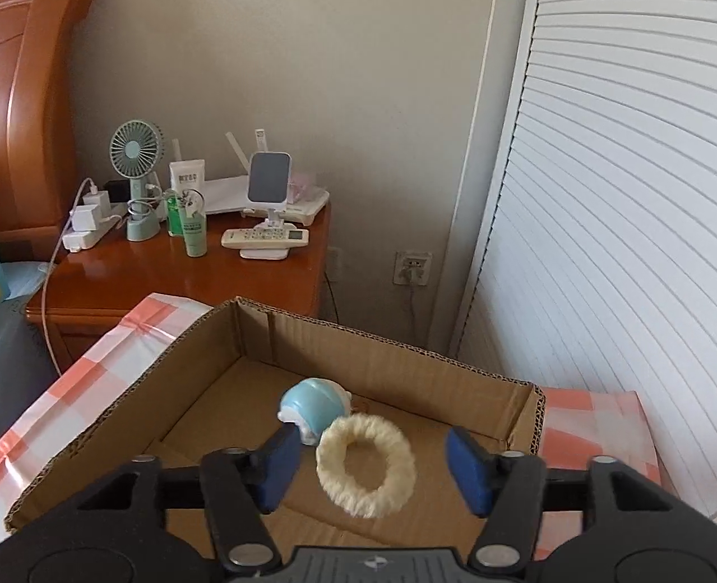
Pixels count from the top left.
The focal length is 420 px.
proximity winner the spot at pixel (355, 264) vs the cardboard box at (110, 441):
the cardboard box at (110, 441)
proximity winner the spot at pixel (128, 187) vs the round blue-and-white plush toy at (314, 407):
the round blue-and-white plush toy at (314, 407)
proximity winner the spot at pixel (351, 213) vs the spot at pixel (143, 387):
the spot at pixel (143, 387)
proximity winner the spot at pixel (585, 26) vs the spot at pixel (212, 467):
the spot at pixel (212, 467)
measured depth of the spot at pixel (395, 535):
226 mm
